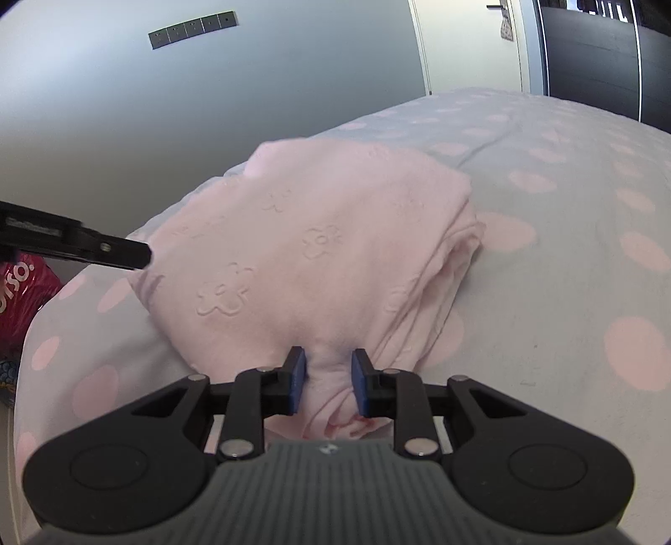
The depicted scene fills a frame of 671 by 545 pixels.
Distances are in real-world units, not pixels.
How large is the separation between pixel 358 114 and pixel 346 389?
6.626ft

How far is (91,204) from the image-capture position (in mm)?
1011

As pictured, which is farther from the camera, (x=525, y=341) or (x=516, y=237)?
(x=516, y=237)

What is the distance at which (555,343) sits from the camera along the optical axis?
0.569 feet

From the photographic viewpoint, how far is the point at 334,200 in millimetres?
171

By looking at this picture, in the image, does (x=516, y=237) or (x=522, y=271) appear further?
(x=516, y=237)

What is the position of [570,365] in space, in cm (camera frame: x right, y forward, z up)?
(16.0, 15.7, -5.5)

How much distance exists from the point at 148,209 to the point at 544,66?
251.0cm

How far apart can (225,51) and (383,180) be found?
1476 mm

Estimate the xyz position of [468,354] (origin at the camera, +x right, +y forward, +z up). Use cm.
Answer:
(9.1, 18.8, -4.8)

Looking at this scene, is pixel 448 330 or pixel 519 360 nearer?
pixel 519 360

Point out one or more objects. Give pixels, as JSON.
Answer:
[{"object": "red bag", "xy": [25, 289]}]

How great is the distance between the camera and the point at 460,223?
17.3 cm

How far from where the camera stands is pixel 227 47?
1.109 metres

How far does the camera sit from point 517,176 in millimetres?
367

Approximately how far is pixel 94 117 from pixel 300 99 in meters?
1.066

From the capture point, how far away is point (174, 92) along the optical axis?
3.492 ft

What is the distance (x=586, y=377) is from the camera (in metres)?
0.147
